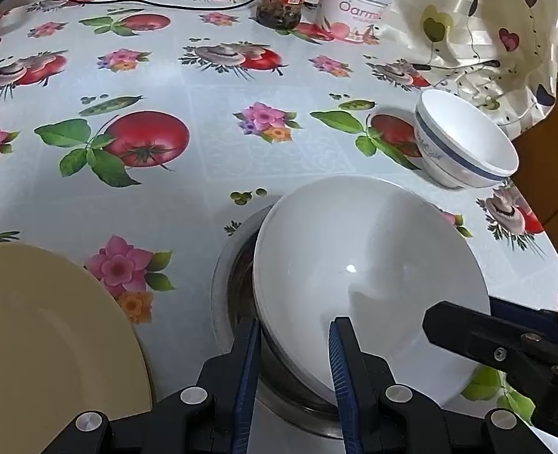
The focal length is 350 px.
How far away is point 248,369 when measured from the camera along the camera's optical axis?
0.299ft

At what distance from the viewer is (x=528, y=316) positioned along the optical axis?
0.132m

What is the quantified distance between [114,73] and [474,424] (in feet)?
1.208

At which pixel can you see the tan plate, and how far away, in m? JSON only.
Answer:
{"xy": [10, 359], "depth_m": 0.121}

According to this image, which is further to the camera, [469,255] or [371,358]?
[469,255]

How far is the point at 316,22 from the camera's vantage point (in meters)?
0.482

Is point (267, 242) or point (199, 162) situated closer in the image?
point (267, 242)

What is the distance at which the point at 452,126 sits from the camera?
1.029ft

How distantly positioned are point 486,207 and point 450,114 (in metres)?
0.102

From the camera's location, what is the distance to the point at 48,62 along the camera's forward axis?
0.943 feet

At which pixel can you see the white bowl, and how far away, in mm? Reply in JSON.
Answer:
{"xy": [368, 279], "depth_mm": 173}

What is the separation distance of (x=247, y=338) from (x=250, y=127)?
21.6cm

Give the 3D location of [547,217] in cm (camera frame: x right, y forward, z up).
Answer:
(79.3, 81.2, 3.8)

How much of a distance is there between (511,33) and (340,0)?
40.2 cm

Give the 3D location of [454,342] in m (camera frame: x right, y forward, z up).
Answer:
(0.071, 0.124, -0.046)

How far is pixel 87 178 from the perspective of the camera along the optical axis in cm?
21.4

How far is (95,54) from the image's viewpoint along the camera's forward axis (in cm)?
30.9

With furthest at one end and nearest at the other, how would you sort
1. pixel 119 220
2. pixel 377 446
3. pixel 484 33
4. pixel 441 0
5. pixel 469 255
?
pixel 484 33, pixel 441 0, pixel 119 220, pixel 469 255, pixel 377 446

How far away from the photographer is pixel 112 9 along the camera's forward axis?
0.394m

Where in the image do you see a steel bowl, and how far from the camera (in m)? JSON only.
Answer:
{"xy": [237, 291], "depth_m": 0.149}
